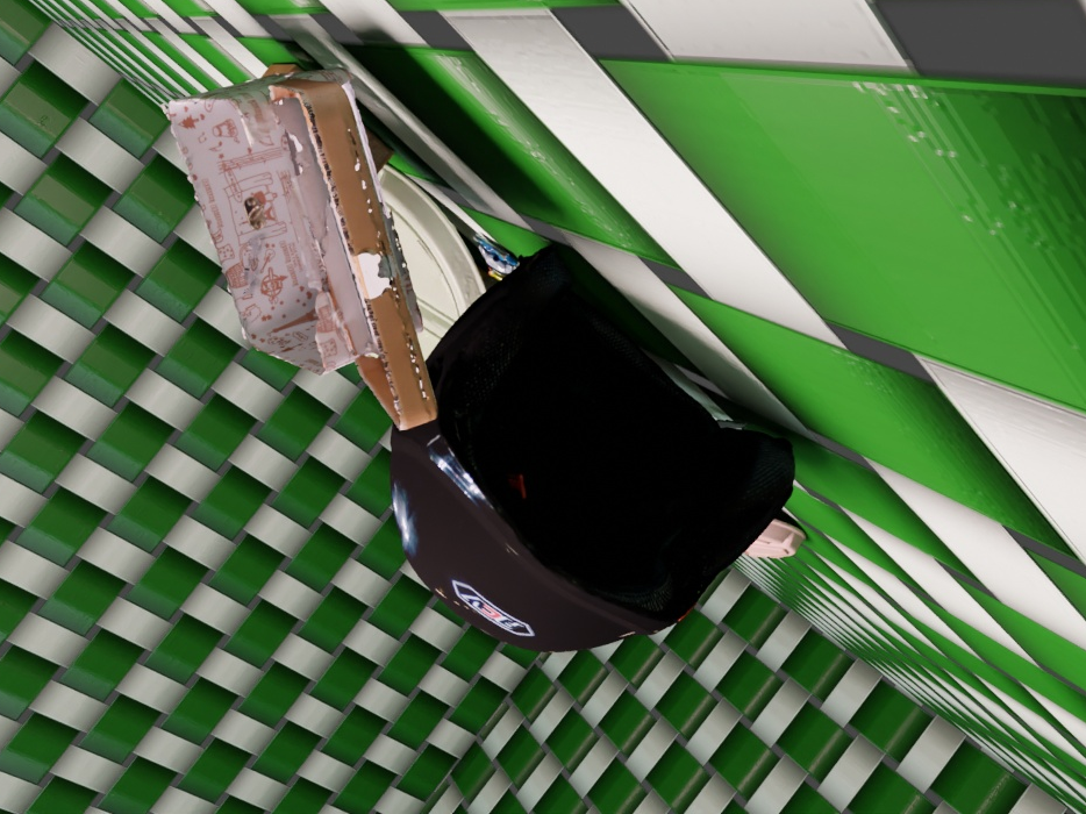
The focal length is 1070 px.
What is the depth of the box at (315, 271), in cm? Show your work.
Endpoints: (272, 73), (402, 430)
Physical size ~ 22.4 cm
Size in pixels = sqrt((402 - 272)**2 + (430 - 73)**2) = 380 px
Depth = focal length * physical size / size in pixels = 1070 * 22.4 / 380 = 63.1 cm
